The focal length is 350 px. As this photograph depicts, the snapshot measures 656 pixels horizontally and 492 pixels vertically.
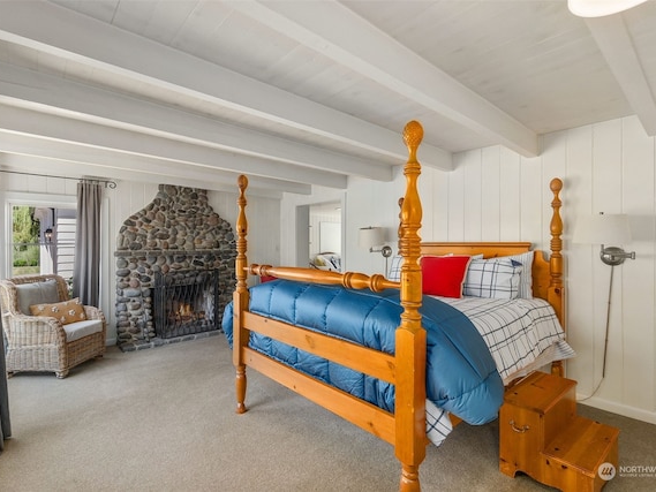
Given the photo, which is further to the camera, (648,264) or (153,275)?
(153,275)

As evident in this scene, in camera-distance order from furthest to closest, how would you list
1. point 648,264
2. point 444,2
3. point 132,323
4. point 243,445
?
1. point 132,323
2. point 648,264
3. point 243,445
4. point 444,2

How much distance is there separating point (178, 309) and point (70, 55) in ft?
12.6

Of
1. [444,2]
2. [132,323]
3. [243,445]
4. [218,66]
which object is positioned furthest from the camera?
[132,323]

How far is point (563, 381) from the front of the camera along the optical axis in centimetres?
226

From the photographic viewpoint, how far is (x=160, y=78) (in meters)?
1.59

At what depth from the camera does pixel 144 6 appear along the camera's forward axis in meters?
1.34

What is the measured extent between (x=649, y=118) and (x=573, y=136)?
0.71 meters

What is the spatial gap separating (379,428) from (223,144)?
214cm

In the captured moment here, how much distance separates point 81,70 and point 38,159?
2540mm

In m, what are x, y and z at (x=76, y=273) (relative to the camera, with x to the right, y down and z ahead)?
(-2.94, 0.32, 3.94)

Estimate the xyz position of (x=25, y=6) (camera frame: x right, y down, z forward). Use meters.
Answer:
(-1.13, -0.90, 1.26)

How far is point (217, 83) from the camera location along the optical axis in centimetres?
178

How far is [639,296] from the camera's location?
104 inches

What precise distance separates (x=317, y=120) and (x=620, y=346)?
2.82 metres

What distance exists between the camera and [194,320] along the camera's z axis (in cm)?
485

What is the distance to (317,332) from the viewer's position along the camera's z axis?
81.7 inches

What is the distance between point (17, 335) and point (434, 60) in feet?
13.3

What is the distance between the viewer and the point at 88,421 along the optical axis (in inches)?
95.0

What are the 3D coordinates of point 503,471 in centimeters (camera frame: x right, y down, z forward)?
(98, 126, 198)

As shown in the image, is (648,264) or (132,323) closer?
(648,264)

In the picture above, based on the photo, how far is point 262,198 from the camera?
573 cm

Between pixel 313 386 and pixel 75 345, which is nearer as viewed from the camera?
pixel 313 386
